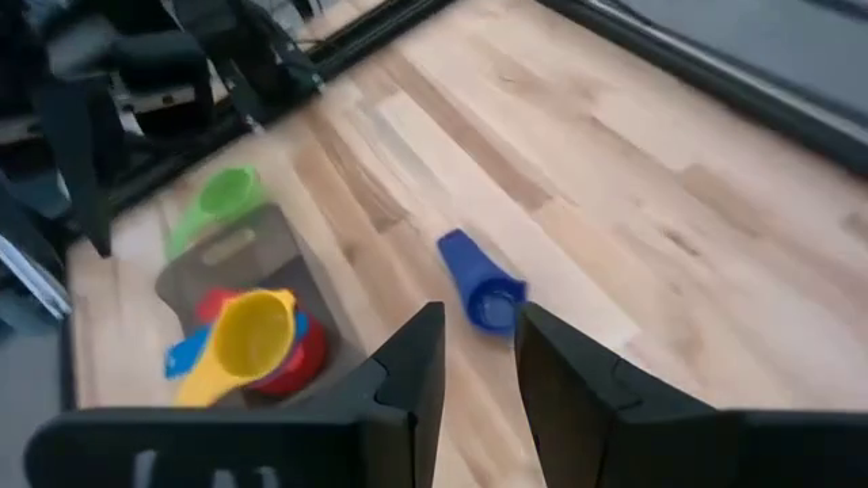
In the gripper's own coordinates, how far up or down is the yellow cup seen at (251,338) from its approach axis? 6.0 inches down
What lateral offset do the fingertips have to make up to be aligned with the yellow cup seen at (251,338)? 7.0 inches left
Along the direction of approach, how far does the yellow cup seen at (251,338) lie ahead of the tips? approx. 9.3 inches
